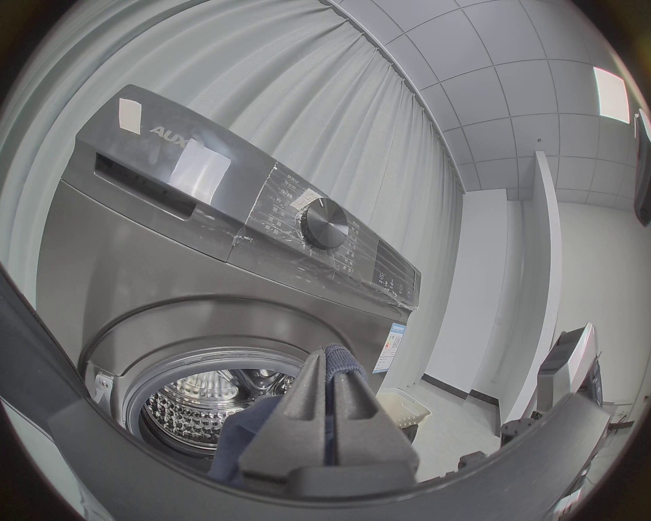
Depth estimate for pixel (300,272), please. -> About 7.6 inches.
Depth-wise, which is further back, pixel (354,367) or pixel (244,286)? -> Pixel (244,286).
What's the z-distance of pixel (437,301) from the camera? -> About 68.2 inches.
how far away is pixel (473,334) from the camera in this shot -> About 64.9 inches.
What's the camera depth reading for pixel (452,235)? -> About 75.4 inches.
